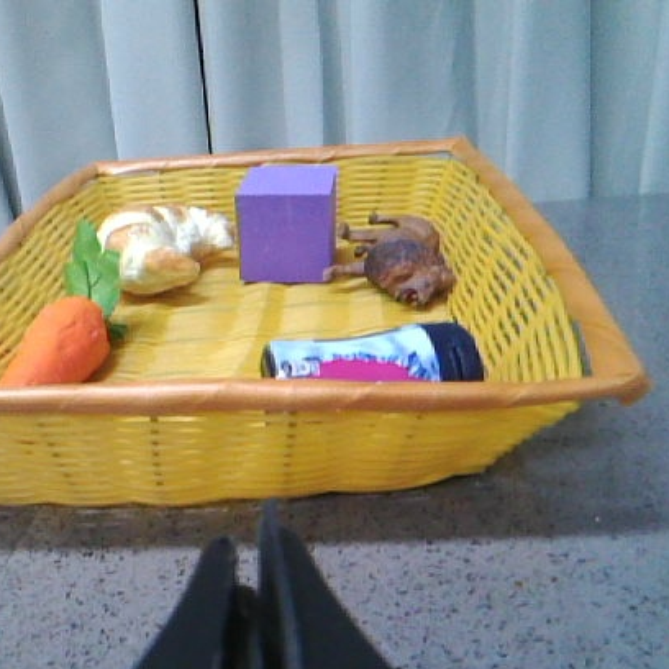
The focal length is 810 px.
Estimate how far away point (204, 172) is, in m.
0.599
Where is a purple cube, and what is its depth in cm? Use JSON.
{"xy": [286, 200], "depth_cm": 49.8}
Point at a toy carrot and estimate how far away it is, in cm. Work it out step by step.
Location: (64, 345)
Edge pixels: (47, 306), (109, 337)
Apparent size = √((109 - 47)² + (337 - 306)²) = 69 px
Actual size ≈ 3.5 cm
Depth = focal length · actual size / apparent size = 810 · 3.5 / 69 = 41.1 cm
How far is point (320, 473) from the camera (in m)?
0.286
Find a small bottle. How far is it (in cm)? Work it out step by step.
Location: (425, 351)
Edge pixels: (264, 351), (477, 351)
Apparent size = 477 - 264 = 213 px
Actual size ≈ 7.9 cm
Depth = focal length · actual size / apparent size = 810 · 7.9 / 213 = 30.0 cm
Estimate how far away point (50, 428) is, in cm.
26.7
